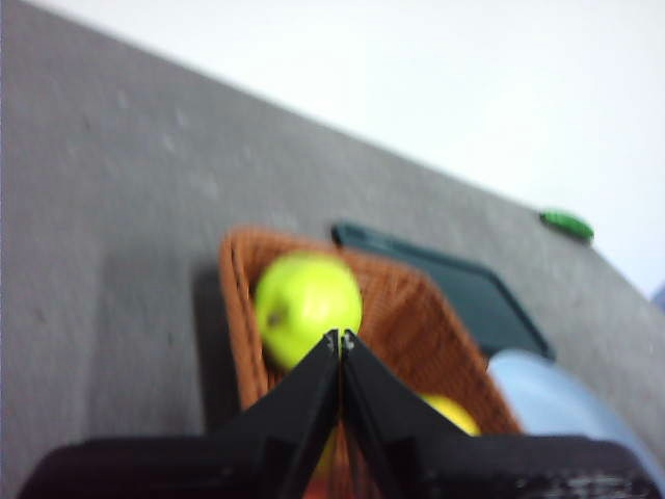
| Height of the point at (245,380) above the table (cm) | 6 |
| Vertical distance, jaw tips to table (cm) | 16 |
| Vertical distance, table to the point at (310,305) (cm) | 8 |
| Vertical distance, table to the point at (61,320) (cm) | 0 |
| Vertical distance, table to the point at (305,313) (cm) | 7 |
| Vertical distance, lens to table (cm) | 24 |
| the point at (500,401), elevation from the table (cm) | 6 |
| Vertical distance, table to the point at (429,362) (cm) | 3 |
